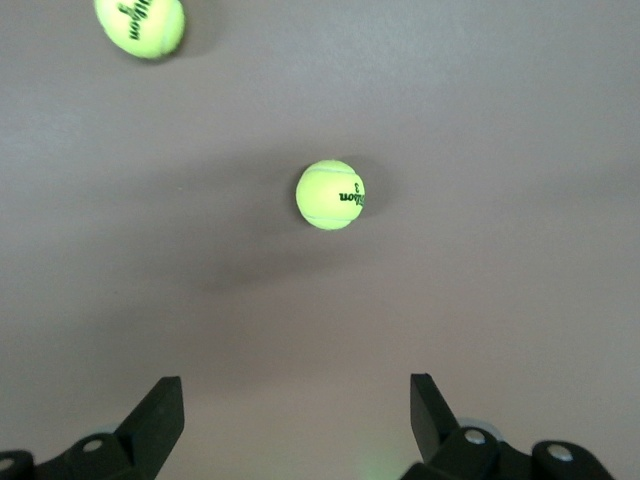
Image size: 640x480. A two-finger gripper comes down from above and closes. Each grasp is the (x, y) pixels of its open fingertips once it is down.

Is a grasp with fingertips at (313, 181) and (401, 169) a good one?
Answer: No

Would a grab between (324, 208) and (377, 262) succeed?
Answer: No

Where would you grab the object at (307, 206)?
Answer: [[286, 198], [373, 187]]

